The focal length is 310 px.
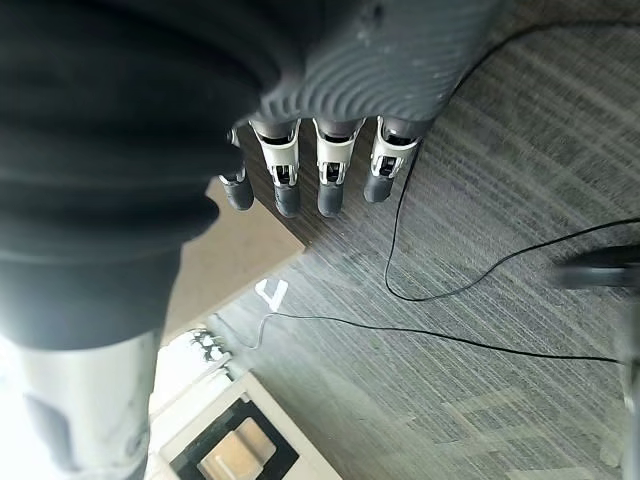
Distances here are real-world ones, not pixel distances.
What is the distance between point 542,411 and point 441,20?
1126 mm

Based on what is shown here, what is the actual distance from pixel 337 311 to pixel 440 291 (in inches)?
18.83

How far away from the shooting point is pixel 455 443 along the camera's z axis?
46.65 inches

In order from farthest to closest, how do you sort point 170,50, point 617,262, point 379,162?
point 617,262 → point 379,162 → point 170,50

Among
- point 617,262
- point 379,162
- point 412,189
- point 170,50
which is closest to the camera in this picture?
point 170,50

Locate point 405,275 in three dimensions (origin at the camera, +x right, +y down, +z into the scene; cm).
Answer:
(30.9, 5.3, 96.4)

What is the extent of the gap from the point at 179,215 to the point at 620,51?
2.332 ft

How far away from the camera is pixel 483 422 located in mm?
1039

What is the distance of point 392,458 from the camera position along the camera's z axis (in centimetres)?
156.6

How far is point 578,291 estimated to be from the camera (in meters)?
0.670

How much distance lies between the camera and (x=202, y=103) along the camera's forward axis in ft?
0.181

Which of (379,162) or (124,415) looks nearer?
(124,415)

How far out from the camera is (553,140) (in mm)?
574

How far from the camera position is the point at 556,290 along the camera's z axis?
0.699 metres

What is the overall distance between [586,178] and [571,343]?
15.58 inches

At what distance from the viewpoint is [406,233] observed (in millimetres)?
889

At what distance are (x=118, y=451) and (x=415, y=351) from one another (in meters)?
1.139

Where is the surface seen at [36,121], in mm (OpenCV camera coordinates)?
(-37, -19, 43)

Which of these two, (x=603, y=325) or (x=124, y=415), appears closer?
(x=124, y=415)

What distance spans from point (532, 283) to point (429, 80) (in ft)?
2.669

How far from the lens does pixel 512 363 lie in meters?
0.862

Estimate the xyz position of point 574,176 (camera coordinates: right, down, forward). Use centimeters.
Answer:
(49.6, -15.1, 57.8)

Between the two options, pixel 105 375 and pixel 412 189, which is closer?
pixel 105 375
